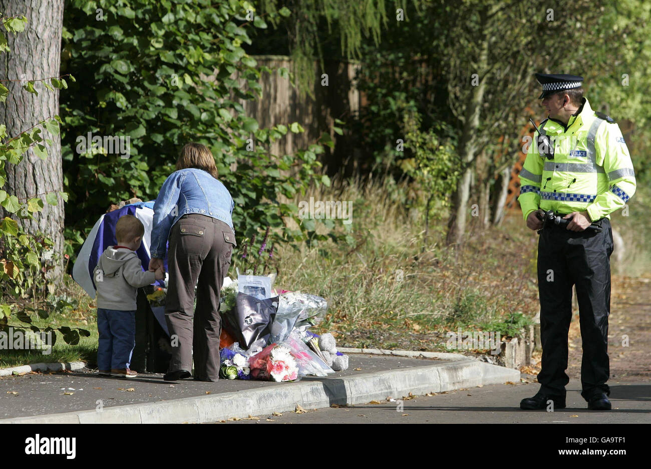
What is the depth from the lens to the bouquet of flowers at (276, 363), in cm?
1258.6
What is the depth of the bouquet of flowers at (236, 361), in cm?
1278.1
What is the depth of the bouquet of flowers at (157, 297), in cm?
1270.3
